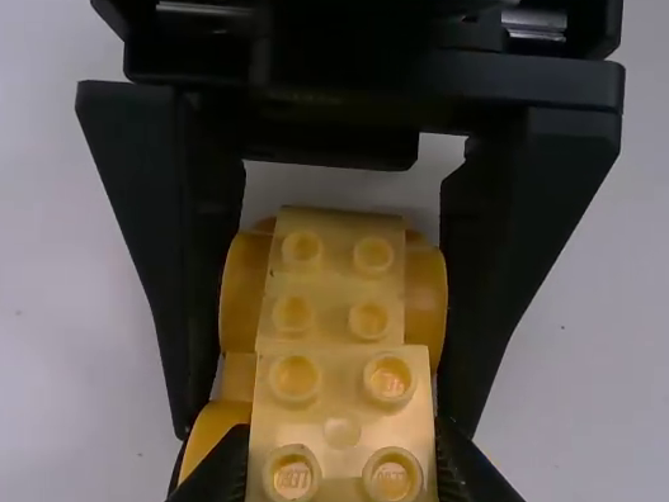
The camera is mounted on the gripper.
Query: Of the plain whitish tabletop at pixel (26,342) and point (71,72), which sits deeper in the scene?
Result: point (71,72)
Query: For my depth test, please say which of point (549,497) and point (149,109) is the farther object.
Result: point (549,497)
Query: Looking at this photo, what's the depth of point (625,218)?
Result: 173 mm
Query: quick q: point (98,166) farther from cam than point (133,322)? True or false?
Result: false
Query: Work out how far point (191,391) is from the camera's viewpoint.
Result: 116 mm
